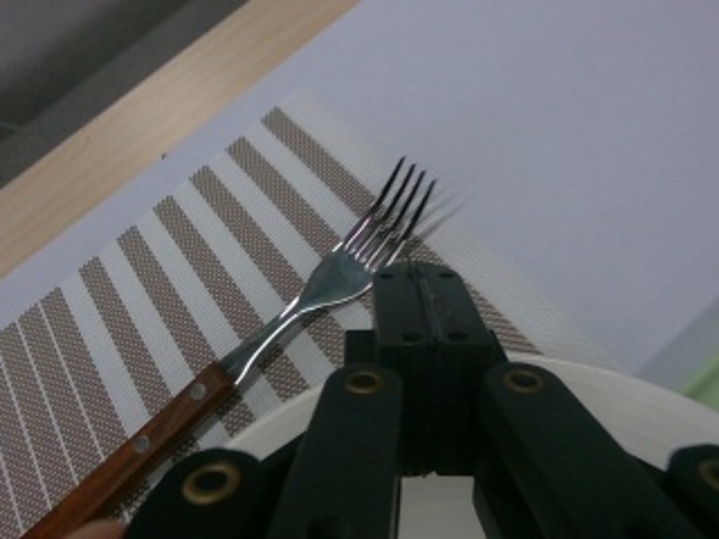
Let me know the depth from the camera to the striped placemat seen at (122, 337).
215 millimetres
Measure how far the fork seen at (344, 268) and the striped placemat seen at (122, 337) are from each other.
103 millimetres
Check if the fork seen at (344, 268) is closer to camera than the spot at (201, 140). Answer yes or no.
Yes
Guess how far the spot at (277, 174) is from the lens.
242 millimetres
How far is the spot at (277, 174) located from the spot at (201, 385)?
108 millimetres
